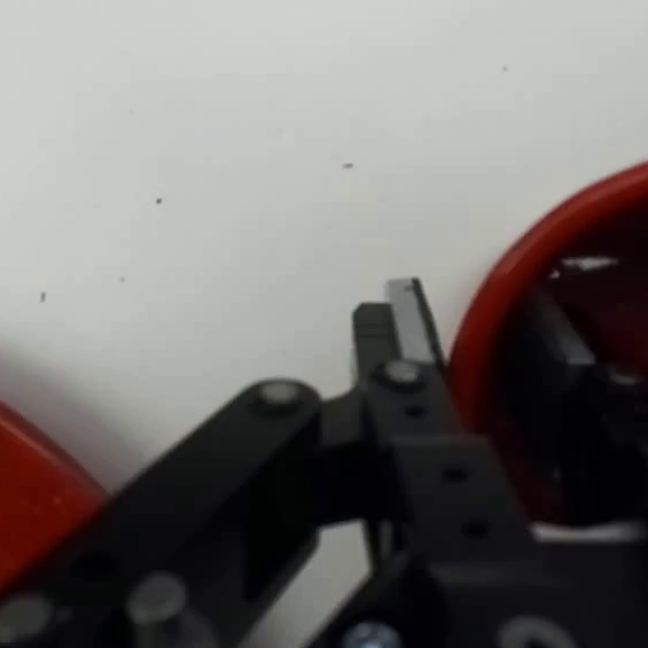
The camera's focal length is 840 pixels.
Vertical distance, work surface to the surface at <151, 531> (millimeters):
131
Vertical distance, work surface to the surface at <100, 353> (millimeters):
0
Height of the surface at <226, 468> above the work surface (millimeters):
118
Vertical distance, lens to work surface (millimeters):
221
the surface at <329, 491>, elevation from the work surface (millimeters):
96
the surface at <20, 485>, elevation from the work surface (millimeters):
23
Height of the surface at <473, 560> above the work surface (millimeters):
139
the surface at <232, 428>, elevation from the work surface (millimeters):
108
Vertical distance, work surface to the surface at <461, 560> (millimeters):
139
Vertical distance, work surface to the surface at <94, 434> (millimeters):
0
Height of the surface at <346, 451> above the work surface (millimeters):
97
